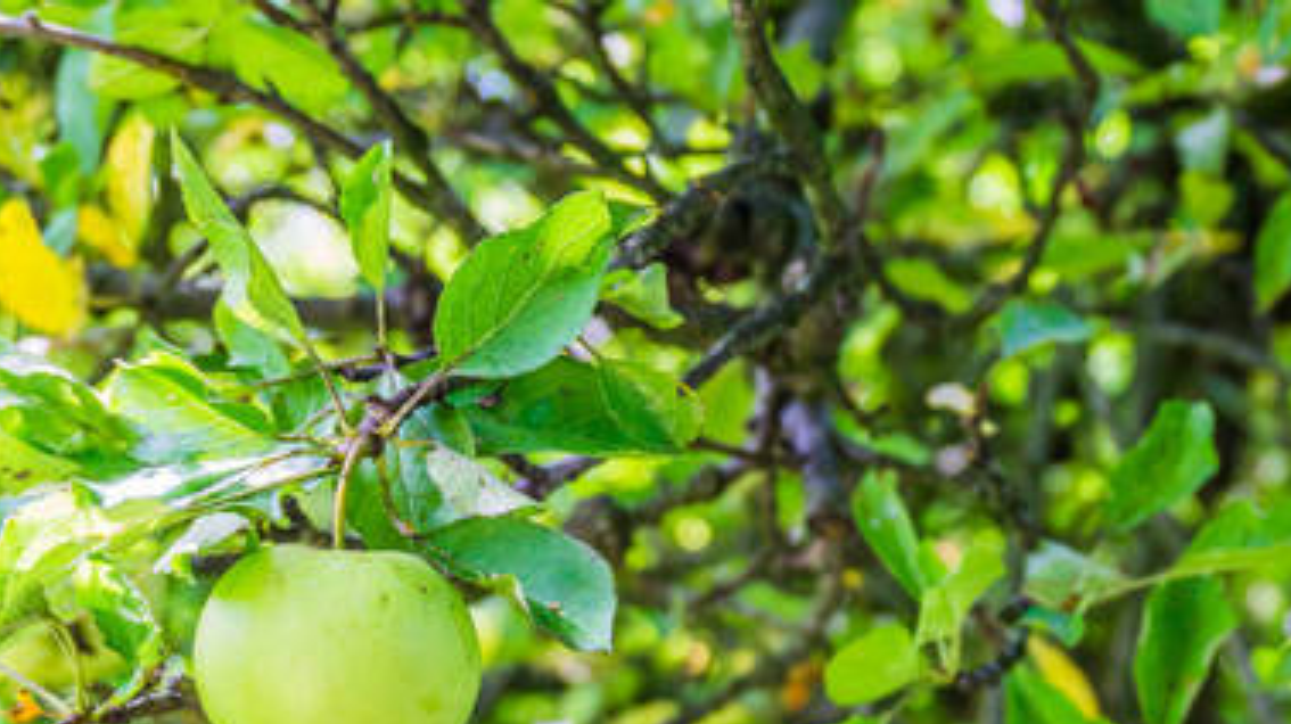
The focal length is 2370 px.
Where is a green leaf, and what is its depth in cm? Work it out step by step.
Position in the image: (589, 411)
Edge pixels: (466, 414), (698, 408)
Apparent size = sqrt((698 - 466)**2 + (414 - 408)**2) = 232 px
Real size ~ 5.6 cm
Distance = focal length * real size / apparent size = 2370 * 5.6 / 232 = 57.2 cm
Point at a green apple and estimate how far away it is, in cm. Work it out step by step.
Position in the image: (336, 664)
Edge pixels: (196, 640), (476, 688)
Apparent size = sqrt((476 - 196)**2 + (688 - 640)**2) = 284 px
Real size ~ 6.2 cm
Distance = focal length * real size / apparent size = 2370 * 6.2 / 284 = 51.7 cm
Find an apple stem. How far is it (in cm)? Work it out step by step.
Position in the image: (346, 486)
Edge pixels: (332, 544), (360, 432)
Apparent size = sqrt((360 - 332)**2 + (544 - 432)**2) = 115 px
Real size ~ 2.6 cm
Distance = focal length * real size / apparent size = 2370 * 2.6 / 115 = 53.6 cm
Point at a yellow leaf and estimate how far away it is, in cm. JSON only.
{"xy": [32, 274], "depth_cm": 74.2}
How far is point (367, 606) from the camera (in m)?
0.51
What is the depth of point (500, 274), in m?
0.53
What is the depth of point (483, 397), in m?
0.56
